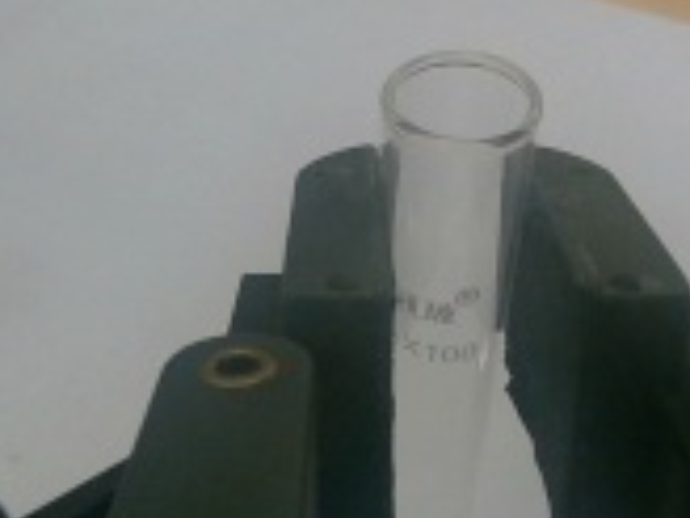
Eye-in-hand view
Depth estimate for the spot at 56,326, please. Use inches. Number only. 11.2
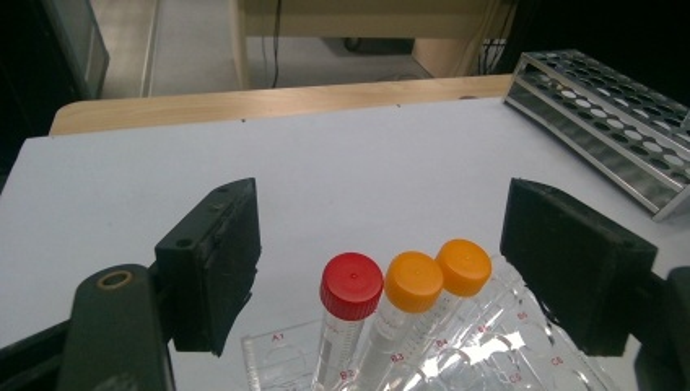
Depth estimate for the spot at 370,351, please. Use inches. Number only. 6.3
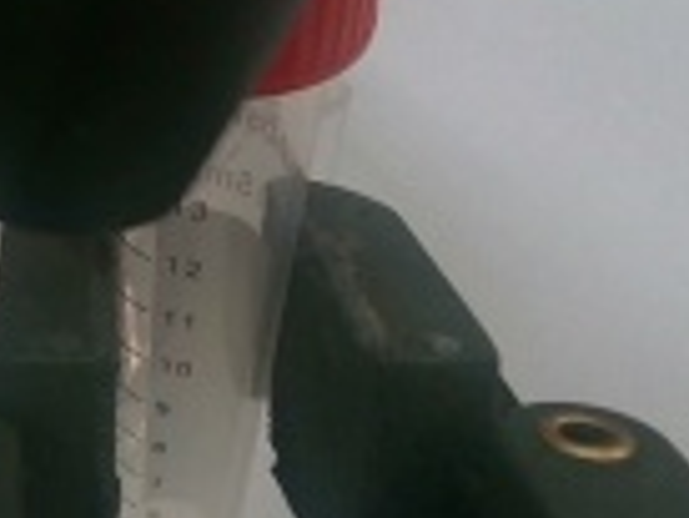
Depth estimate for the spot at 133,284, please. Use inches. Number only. 3.2
